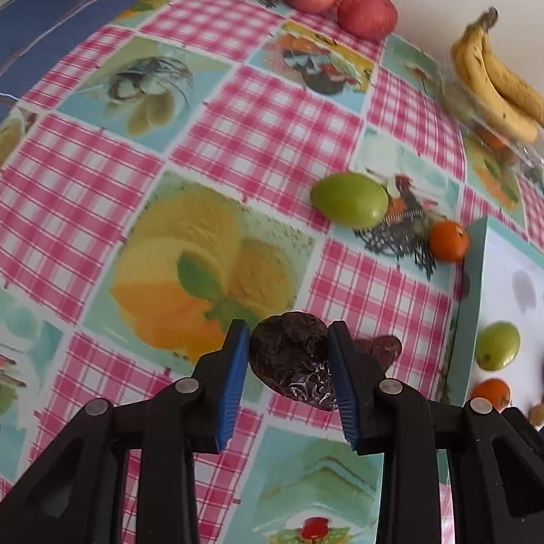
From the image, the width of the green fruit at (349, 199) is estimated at 4.8 cm.
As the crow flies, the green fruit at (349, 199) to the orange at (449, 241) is 9.1 cm.
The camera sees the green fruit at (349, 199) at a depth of 18.5 cm.
